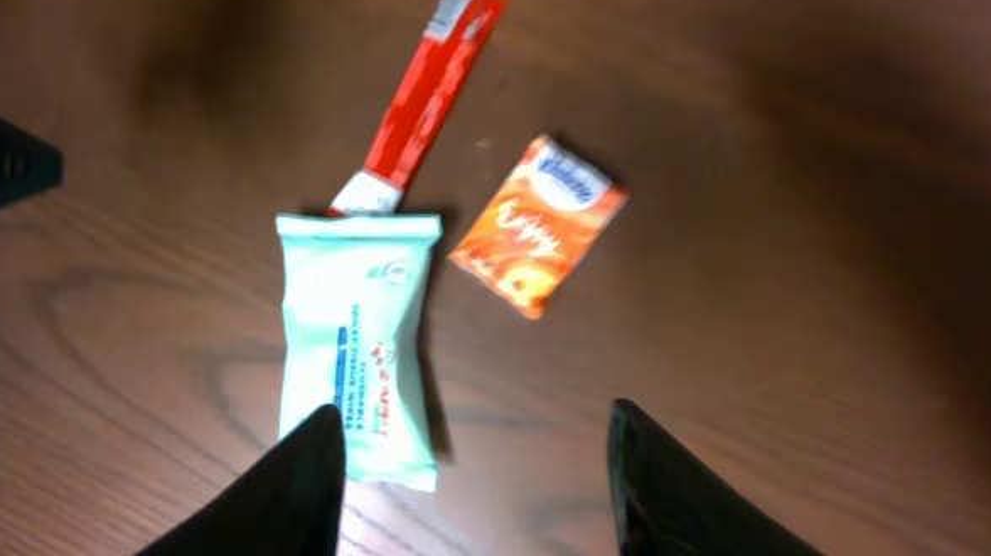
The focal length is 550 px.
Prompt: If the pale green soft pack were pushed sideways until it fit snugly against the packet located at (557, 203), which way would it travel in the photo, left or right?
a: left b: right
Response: b: right

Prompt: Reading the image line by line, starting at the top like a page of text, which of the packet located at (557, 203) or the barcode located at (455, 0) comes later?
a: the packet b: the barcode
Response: a: the packet

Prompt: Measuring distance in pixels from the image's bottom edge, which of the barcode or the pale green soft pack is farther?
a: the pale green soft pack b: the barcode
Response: b: the barcode

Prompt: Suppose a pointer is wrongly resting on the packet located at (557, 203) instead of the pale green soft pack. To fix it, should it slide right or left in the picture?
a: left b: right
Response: a: left

